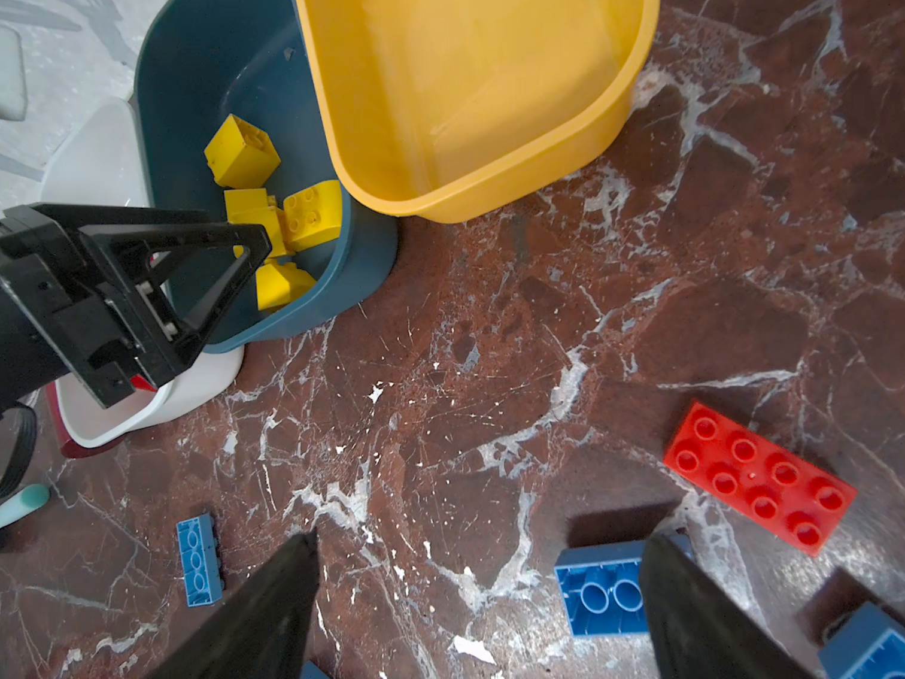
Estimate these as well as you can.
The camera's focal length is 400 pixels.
Pick the flat red brick @ column 759, row 477 as your reference: is the blue brick @ column 597, row 588 to the left or to the right in the frame? left
In image coordinates, must the flat red brick @ column 759, row 477 move up or down to reach the blue brick @ column 597, row 588? down
Does the flat red brick @ column 759, row 477 come in wider than 70 millimetres? no
